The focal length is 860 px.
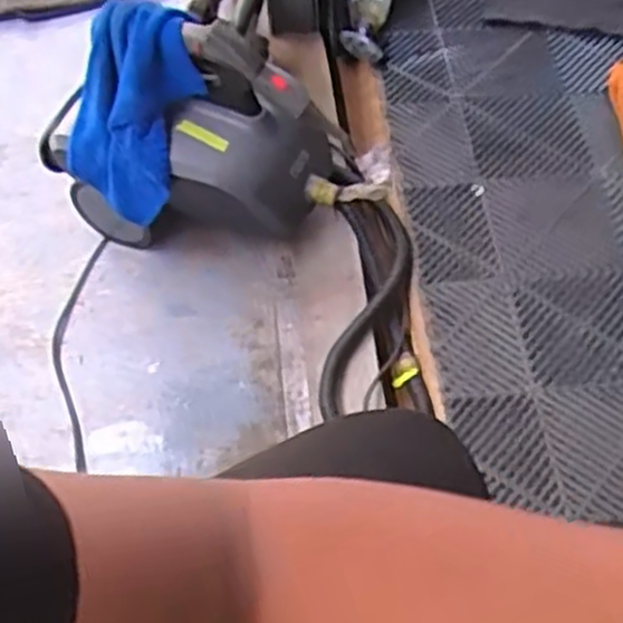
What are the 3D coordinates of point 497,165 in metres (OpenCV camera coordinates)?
(0.307, -0.240, 1.410)

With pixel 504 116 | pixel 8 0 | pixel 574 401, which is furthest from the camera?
pixel 8 0

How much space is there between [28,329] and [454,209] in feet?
2.231

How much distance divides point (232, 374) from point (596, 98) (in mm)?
793

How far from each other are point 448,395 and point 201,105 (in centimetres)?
51.8

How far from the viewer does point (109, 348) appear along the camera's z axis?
1.282m

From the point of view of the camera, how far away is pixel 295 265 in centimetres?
131.0

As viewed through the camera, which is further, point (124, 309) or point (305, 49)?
point (305, 49)

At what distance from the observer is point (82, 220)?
56.14 inches

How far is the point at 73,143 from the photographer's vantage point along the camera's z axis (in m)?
1.193

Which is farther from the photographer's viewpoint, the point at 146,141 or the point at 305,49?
the point at 305,49

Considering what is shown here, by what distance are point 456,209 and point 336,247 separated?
20.8 centimetres

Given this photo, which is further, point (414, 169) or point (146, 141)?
point (414, 169)

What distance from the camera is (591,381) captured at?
1158mm

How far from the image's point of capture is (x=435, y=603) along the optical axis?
0.972 feet

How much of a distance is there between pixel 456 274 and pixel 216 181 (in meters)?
0.384

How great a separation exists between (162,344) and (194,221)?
19.5cm

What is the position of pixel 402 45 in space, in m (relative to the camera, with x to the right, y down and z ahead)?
(0.165, -0.482, 1.563)

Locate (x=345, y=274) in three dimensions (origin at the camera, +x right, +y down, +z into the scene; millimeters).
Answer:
(52, -56, 1299)

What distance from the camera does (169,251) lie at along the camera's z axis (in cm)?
135.6

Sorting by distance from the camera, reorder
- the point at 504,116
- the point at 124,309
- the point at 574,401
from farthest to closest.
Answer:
1. the point at 504,116
2. the point at 124,309
3. the point at 574,401

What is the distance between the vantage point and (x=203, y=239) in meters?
1.335

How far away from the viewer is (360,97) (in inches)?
59.53
